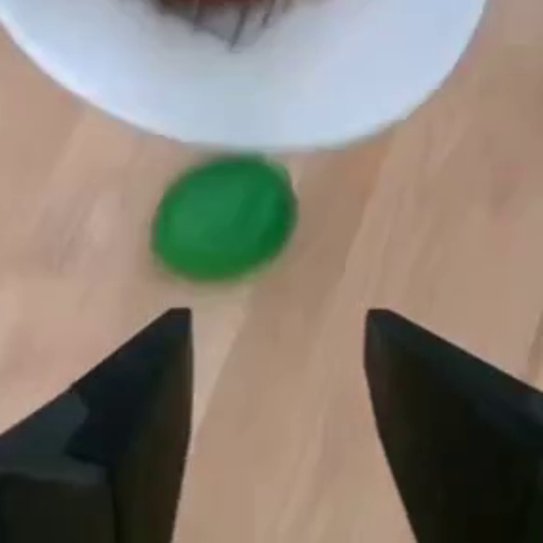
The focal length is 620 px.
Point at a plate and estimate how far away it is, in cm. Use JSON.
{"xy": [352, 59], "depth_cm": 41.0}
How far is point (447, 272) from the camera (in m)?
0.40
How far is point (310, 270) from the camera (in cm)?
38.8
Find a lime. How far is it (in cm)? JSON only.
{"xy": [226, 211], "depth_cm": 32.5}
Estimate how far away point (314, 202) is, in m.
0.40
